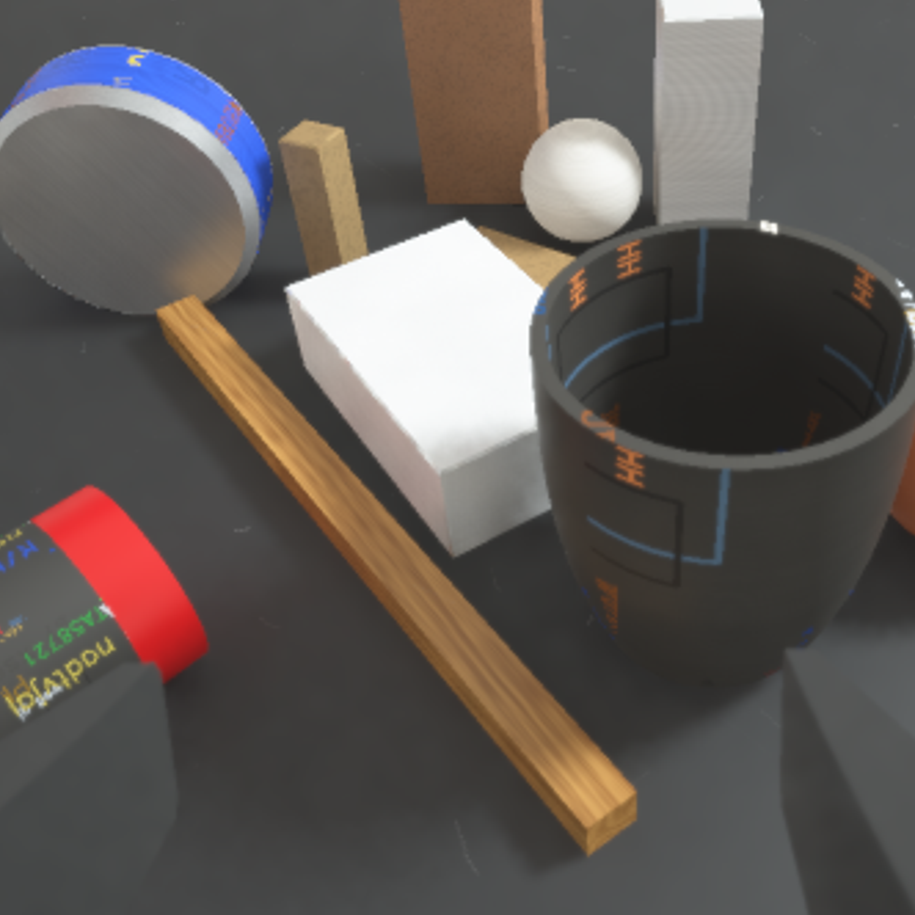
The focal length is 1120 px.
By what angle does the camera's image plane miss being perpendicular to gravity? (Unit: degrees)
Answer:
46
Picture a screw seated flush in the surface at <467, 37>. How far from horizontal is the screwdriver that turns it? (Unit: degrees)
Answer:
0
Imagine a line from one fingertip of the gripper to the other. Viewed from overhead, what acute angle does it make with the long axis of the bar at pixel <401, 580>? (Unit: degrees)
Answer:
53
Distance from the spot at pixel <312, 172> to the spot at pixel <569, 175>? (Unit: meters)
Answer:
0.085
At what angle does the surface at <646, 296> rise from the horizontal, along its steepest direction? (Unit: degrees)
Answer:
89
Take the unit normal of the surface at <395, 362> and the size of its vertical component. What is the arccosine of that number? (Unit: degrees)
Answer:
0
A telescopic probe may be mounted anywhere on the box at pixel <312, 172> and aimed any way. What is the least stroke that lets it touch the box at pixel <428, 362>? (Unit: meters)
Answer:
0.026
